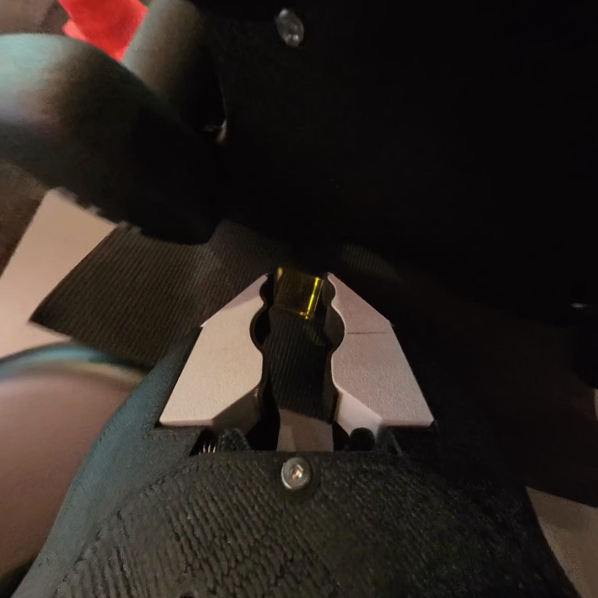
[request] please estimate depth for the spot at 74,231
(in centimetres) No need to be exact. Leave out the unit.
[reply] 19
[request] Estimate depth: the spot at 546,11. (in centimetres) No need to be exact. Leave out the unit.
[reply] 5
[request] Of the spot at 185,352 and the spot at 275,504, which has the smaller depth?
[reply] spot at 275,504
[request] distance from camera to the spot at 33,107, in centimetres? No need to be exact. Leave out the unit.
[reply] 6
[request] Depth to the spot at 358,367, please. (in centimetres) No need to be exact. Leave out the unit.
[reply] 8
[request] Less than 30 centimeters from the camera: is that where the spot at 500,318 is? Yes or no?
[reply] Yes
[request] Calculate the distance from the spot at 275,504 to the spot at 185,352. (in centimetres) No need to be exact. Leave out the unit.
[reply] 5
